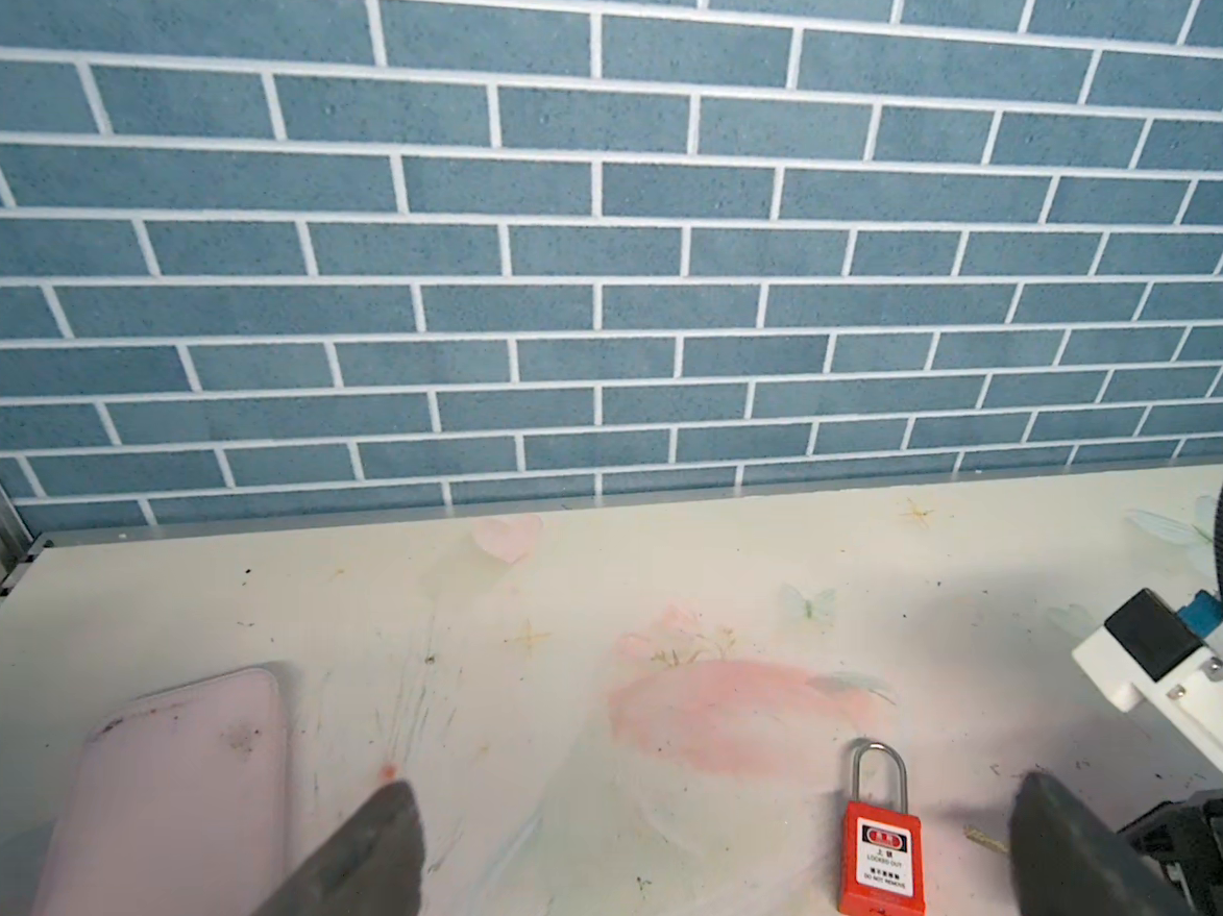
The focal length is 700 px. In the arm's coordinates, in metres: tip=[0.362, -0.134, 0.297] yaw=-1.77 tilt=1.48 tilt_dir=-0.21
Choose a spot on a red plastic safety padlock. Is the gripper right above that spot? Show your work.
Red plastic safety padlock: pixel (879, 833)
Going straight down, the gripper lands: below the image
Gap right in the image ≈ 0.123 m
Gap up in the image ≈ 0.146 m
Image right, in the arm's axes = (cos(yaw), sin(yaw)) = (cos(-1.77), sin(-1.77)) = (-0.198, -0.980)
Image up, in the arm's axes = (-sin(yaw), cos(yaw)) = (0.980, -0.198)
Move = gap right × image right + gap up × image up = 0.123 × (-0.198, -0.980) + 0.146 × (0.980, -0.198) = (0.119, -0.149) m
New position = tip + move = (0.362, -0.134) + (0.119, -0.149) = (0.481, -0.283) m
Distance to move = √(0.119² + (-0.149)²) = 0.191 m
Lined up (within 0.02 m)? 0.191 ≥ 0.02, so no
